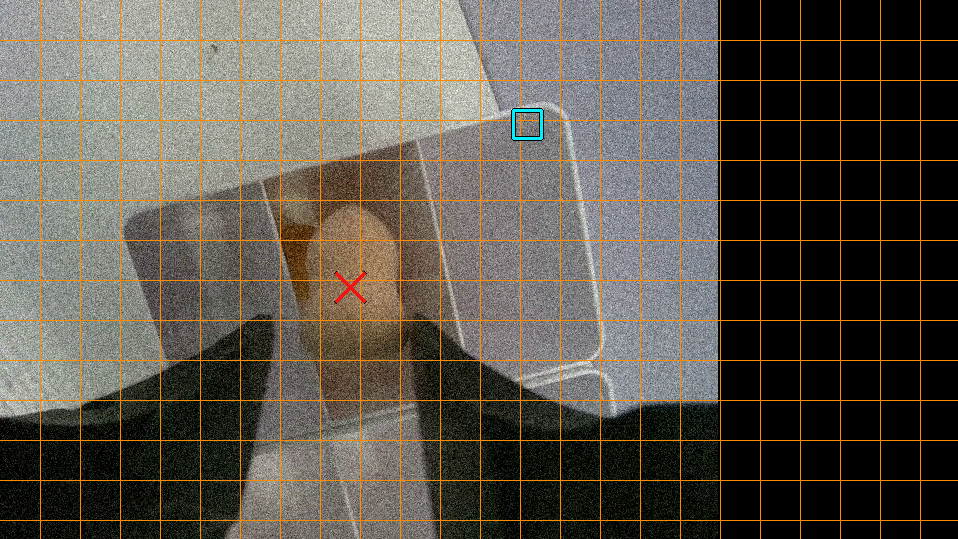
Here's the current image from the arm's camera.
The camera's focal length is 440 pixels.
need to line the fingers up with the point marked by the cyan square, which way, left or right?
right

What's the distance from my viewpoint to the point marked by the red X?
~153 millimetres

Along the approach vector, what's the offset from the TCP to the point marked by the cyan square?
~59 millimetres

